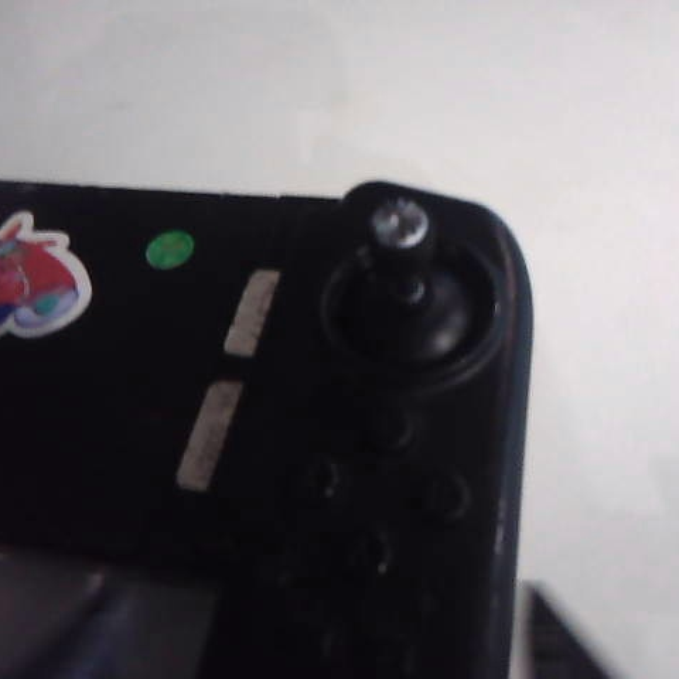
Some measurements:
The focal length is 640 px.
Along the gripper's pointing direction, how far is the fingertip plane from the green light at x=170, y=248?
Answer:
Around 2.2 inches forward.
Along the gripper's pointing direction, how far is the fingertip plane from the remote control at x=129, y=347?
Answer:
Around 1.4 inches forward.
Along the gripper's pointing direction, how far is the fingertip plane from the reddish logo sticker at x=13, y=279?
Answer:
Around 2.1 inches forward.
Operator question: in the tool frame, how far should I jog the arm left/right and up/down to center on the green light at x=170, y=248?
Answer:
You'd move 1.4 inches to the left and 1.2 inches up.
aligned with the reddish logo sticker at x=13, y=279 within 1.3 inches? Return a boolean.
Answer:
False
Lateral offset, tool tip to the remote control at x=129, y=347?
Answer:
Probably 1.5 inches to the left.
